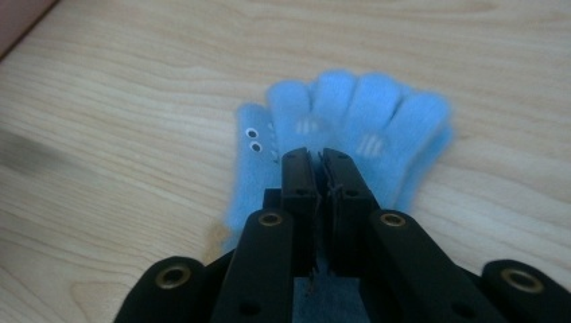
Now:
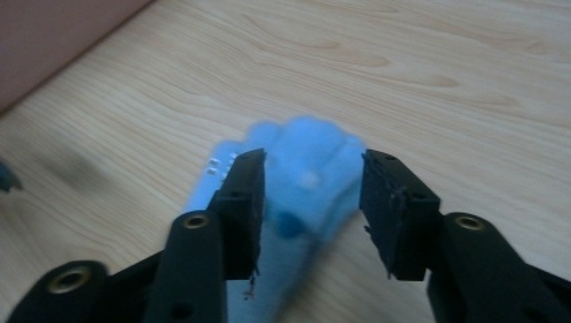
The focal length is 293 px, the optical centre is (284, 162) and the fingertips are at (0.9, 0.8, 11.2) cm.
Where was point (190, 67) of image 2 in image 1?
[168, 36]
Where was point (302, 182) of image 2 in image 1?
[365, 150]
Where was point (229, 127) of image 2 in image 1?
[238, 99]
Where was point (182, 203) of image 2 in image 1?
[210, 202]
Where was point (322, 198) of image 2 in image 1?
[394, 163]
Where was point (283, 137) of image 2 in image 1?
[320, 100]
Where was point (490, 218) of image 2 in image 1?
out of view
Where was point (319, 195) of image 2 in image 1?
[388, 161]
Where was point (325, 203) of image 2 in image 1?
[399, 168]
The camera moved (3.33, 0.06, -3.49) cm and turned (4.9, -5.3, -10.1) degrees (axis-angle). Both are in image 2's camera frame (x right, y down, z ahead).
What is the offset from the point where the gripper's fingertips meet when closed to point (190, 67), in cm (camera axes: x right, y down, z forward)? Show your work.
Match in image 1: (168, 36)
Lens distortion: small
Without the rotation = (168, 36) rotated by (-4.9, 5.3, 10.1) degrees = (222, 53)
Disparity in x = 222 − 190 = 32 px
Pixels from centre = 222 − 284 = -62 px
Depth = (focal length × move right − pixels from centre × move ahead) ÷ disparity = (293 × 3.33 − (-62) × (-3.49)) ÷ 32 = (975.69 − 216.38) ÷ 32 = 759.31 ÷ 32 = 23.7 cm
Right of the camera = (x − centre x) × depth ÷ focal length = (190 − 284) × 23.7 ÷ 293 = -7.6 cm
Down from the camera = (y − centre y) × depth ÷ focal length = (67 − 162) × 23.7 ÷ 293 = -7.7 cm
Offset = (right, down, depth) − fingertips = (-7.6, -7.7, 23.7) − (0.9, 0.8, 11.2) = (-8.5, -8.5, 12.5) cm
If I closed now, would that point be between the fingertips? no
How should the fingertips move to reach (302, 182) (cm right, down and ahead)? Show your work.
Match in image 1: (365, 150)
Lens distortion: small
Without the rotation = (365, 150) rotated by (-4.9, 5.3, 10.1) degrees = (394, 192)
Disparity in x = 394 − 302 = 92 px
Pixels from centre = 394 − 284 = 110 px
Depth = (focal length × move right − pixels from centre × move ahead) ÷ disparity = (293 × 3.33 − 110 × (-3.49)) ÷ 92 = (975.69 − (-383.9)) ÷ 92 = 1359.59 ÷ 92 = 14.8 cm
Right of the camera = (x − centre x) × depth ÷ focal length = (302 − 284) × 14.8 ÷ 293 = 0.9 cm
Down from the camera = (y − centre y) × depth ÷ focal length = (182 − 162) × 14.8 ÷ 293 = 1.0 cm
Offset = (right, down, depth) − fingertips = (0.9, 1.0, 14.8) − (0.9, 0.8, 11.2) = (0.0, 0.2, 3.6) cm
If I closed now, would that point be between the fingertips? no
